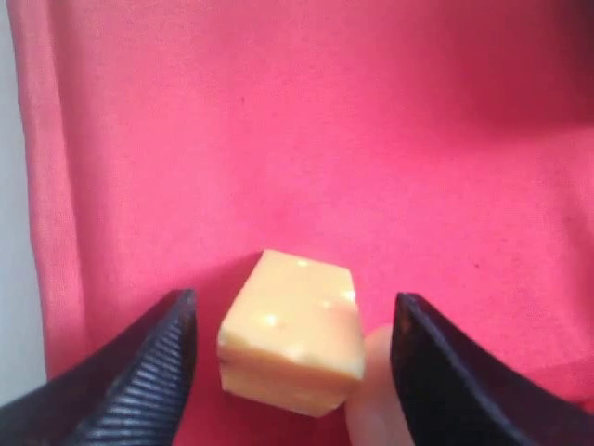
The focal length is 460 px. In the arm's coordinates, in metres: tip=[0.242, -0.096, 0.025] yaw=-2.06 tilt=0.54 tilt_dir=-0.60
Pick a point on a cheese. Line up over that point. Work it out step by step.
Cheese: at (292, 345)
Going straight down, the gripper lands at: (302, 324)
Error right in the image ~ -0.003 m
Error up in the image ~ -0.003 m
Image right, in the arm's axes = (cos(yaw), sin(yaw)) = (cos(-2.06), sin(-2.06)) = (-0.470, -0.883)
Image up, in the arm's axes = (-sin(yaw), cos(yaw)) = (0.883, -0.470)
Move = error right * image right + error up * image up = -0.003 * (-0.470, -0.883) + (-0.003) * (0.883, -0.470) = (-0.001, 0.004) m
New position = tip + move = (0.242, -0.096) + (-0.001, 0.004) = (0.241, -0.092) m
Length of the move = sqrt((-0.001)**2 + 0.004**2) = 0.004 m
Already lined up (within 0.02 m)? 0.004 < 0.02, so yes
